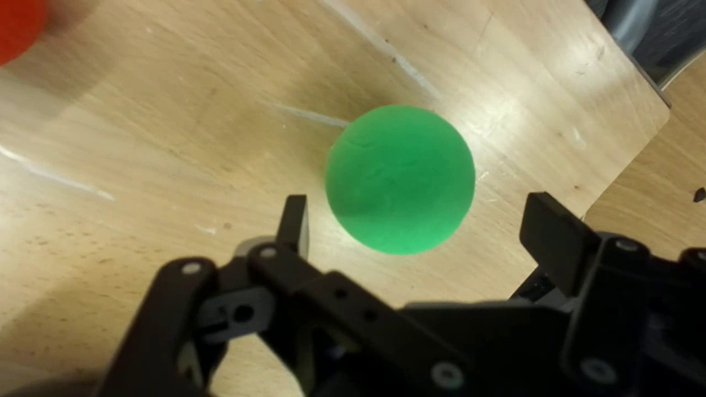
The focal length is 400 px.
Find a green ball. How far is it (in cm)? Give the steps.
Position in the image: (400, 170)
Endpoints: (359, 241), (441, 117)
Span in pixels = √((441 - 359)² + (241 - 117)²) = 149 px
Real span ≈ 5.9 cm
Distance from the camera = focal length · real span / span in pixels = 400 · 5.9 / 149 = 15.8 cm
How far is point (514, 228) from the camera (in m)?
0.232
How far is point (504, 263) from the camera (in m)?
0.237
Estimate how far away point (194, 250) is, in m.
0.191
